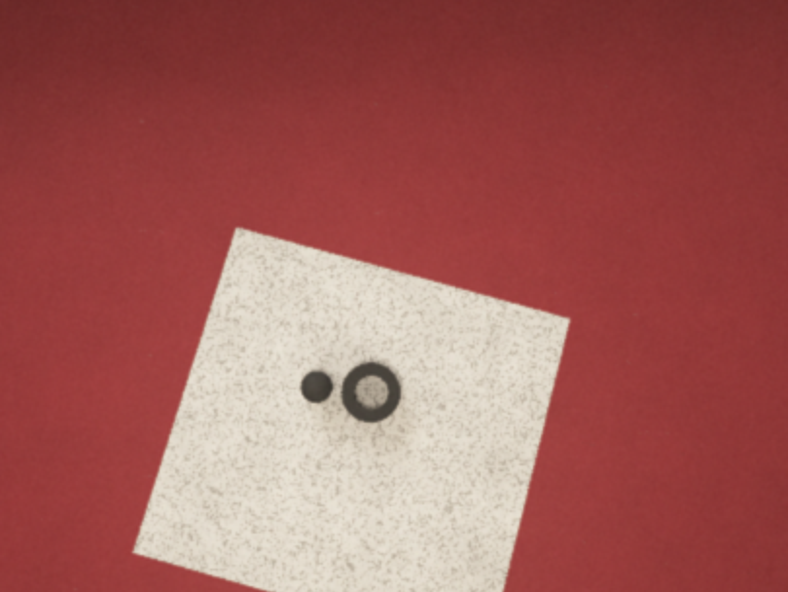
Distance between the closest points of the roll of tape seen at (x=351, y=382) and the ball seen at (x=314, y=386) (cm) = 0.9
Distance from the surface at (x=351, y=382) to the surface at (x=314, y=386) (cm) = 3.6
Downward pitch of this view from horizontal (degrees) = 82
